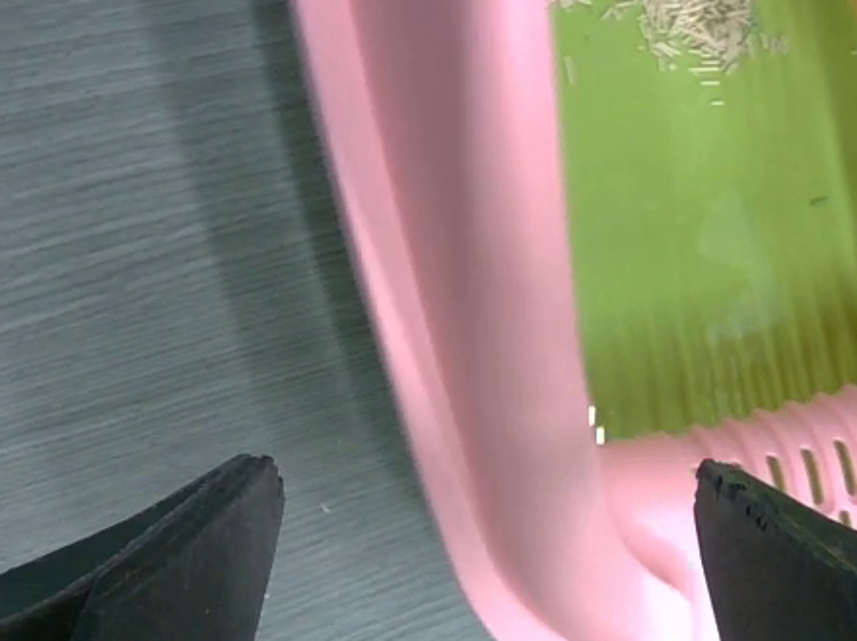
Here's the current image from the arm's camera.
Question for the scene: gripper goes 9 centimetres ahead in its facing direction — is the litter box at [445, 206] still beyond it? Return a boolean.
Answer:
False
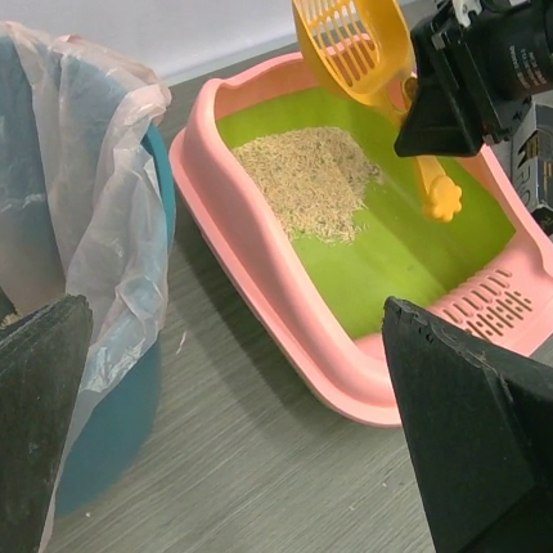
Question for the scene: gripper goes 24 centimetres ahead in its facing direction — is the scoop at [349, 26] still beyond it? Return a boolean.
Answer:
True
